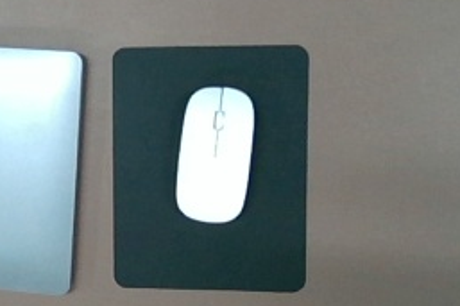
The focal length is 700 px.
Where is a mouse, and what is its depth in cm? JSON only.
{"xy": [217, 144], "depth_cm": 57.3}
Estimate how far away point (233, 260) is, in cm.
59.5
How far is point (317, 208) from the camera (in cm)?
58.5
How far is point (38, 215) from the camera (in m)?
0.605
